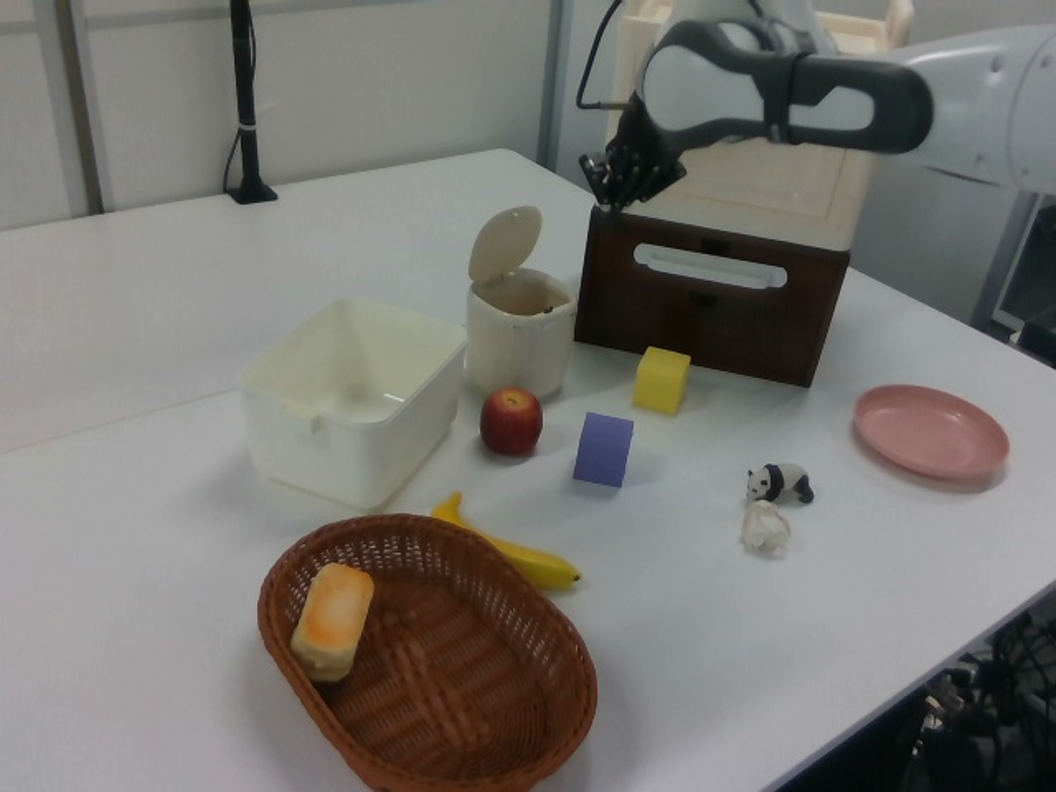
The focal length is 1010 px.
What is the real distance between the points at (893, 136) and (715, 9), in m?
0.248
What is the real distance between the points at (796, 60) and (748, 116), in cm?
5.5
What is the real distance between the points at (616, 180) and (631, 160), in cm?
3.3
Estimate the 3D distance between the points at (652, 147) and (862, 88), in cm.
31.5
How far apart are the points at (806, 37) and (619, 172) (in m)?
0.256
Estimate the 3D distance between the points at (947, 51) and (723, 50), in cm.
16.6
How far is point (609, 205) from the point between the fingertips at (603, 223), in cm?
3.9
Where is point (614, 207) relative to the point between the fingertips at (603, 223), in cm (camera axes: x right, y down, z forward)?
1.0, -1.1, -3.9
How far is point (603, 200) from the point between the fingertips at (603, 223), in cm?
5.9
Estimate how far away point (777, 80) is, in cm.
74.4
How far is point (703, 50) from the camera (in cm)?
78.6
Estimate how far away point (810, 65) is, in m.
0.725
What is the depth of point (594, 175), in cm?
102.9
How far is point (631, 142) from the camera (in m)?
1.003
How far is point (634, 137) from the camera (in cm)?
99.8
